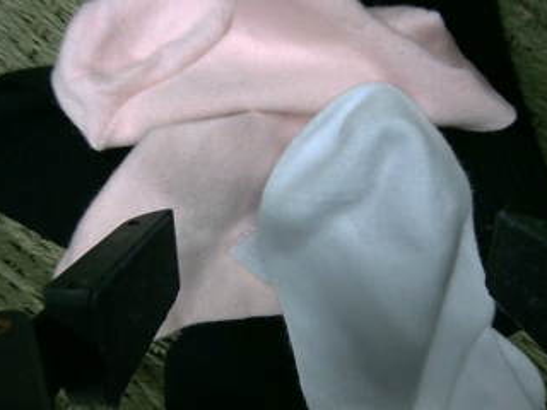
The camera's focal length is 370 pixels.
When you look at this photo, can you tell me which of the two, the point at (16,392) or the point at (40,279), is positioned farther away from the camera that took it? point at (40,279)
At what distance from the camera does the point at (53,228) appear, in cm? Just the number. 15.8
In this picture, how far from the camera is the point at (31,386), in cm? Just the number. 5.0
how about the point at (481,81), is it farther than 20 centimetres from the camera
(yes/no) no
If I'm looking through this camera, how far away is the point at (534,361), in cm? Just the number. 14.1
